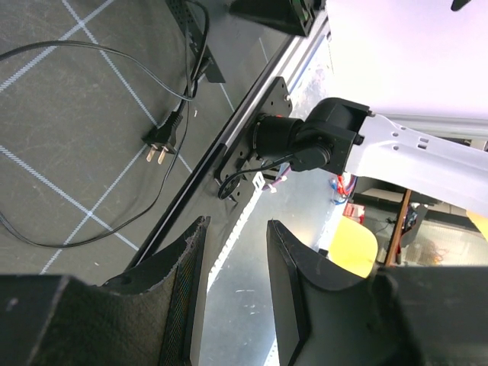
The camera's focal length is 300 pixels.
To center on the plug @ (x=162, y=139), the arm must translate left.
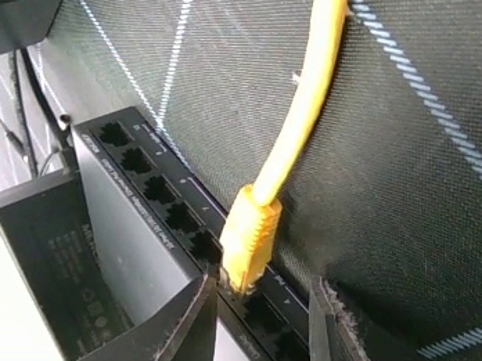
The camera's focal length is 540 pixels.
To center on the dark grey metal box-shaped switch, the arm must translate left.
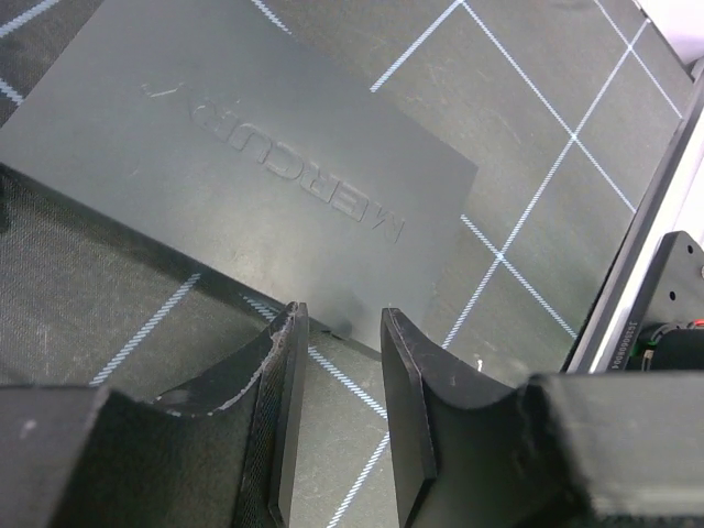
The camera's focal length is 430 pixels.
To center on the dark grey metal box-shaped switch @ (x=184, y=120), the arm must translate left.
